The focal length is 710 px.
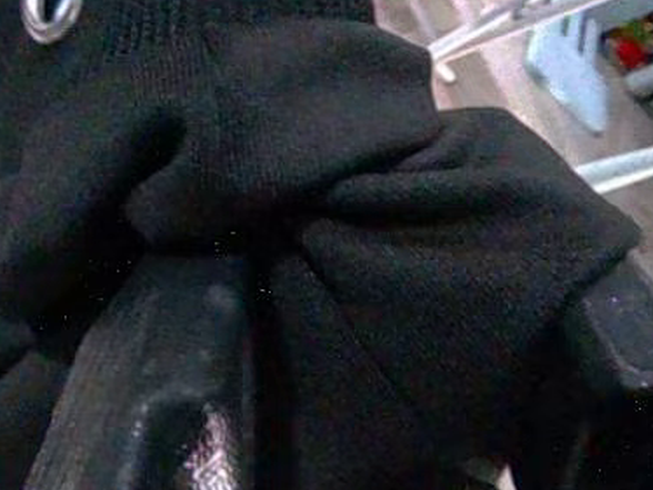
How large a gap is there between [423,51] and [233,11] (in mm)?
24

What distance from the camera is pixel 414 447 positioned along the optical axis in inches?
3.00

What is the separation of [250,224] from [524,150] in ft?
0.10

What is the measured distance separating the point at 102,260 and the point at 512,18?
107.7cm

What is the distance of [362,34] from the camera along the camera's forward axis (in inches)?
3.03

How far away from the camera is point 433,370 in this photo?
0.07 metres

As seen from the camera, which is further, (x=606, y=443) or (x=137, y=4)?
(x=137, y=4)

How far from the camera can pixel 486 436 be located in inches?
2.86

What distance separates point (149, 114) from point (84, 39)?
0.03 metres

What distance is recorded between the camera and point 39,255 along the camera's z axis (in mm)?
74

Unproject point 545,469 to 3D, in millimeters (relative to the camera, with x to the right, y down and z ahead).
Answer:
(20, 20, 68)

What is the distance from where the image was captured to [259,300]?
0.245 ft

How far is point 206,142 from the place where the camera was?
0.226 ft

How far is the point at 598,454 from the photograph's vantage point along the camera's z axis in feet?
0.21

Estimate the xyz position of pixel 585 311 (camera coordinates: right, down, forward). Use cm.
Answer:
(2.3, 0.6, 6.5)

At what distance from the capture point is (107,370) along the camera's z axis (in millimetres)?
62

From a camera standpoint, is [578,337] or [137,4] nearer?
[578,337]

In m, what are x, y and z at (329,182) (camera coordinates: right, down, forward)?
(0.000, -0.006, 0.072)
